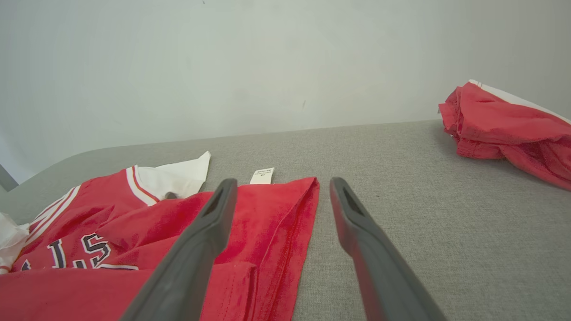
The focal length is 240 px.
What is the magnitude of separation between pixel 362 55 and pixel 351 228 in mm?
465

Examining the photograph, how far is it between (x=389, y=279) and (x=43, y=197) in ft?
1.627

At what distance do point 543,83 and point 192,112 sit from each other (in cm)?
76.2

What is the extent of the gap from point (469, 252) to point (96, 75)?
81.9 cm

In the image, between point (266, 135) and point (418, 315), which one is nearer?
point (418, 315)

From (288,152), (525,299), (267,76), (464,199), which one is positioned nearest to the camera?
(525,299)

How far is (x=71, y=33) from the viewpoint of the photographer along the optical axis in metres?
0.558

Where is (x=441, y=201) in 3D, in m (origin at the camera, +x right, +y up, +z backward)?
(0.142, -0.037, -0.208)

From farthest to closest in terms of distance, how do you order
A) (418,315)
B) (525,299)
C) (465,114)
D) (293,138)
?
(293,138), (465,114), (525,299), (418,315)

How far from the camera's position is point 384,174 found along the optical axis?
25.2 centimetres

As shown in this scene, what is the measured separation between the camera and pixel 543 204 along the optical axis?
186mm

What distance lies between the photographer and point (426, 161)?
0.850ft

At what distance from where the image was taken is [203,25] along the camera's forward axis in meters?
0.490

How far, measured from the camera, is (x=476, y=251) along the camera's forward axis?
164mm

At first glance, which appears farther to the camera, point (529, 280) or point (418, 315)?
point (529, 280)

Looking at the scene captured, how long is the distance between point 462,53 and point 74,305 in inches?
24.66

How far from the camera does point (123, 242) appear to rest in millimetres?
208

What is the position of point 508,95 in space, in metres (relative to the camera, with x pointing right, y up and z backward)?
(0.282, 0.082, -0.278)

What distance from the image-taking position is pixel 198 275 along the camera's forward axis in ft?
0.219

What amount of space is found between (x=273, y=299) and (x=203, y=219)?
0.109 meters

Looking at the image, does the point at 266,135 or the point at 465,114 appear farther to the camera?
the point at 266,135

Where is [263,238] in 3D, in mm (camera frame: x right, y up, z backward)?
(-17, -63, -188)

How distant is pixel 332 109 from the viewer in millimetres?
530
